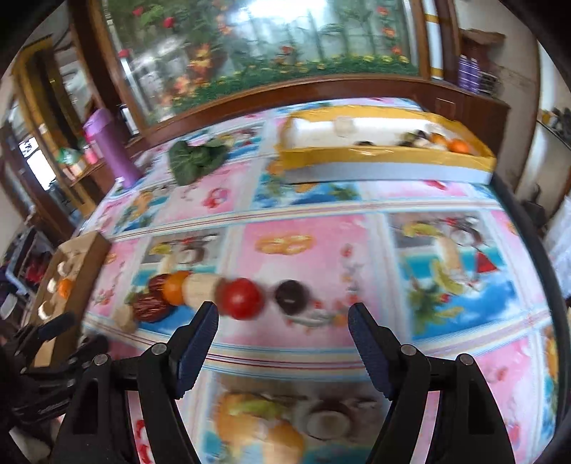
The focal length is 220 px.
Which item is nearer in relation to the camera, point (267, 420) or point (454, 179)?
point (267, 420)

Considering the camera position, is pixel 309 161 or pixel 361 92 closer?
pixel 309 161

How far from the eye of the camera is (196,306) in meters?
0.160

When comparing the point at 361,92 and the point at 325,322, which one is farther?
the point at 361,92

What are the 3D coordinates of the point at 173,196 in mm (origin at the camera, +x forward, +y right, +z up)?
(325, -180, 82)

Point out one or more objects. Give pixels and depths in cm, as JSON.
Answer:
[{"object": "yellow box", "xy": [385, 154], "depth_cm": 19.8}, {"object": "tomato", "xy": [243, 298], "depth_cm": 15.2}]

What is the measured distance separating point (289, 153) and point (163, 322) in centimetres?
21.6

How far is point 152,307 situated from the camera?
0.171m

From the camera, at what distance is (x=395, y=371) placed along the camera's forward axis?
62 millimetres

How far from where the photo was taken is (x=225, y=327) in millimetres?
165

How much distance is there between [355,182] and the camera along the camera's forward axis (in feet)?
0.791

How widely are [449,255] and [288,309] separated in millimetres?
150

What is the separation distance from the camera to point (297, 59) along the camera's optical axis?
2.800ft

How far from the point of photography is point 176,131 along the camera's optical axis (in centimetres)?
112.8

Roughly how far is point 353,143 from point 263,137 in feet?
0.568

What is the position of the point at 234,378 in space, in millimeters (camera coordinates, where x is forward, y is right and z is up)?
(136, -35, -97)

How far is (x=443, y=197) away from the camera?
0.647 ft

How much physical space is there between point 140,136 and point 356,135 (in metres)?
1.486
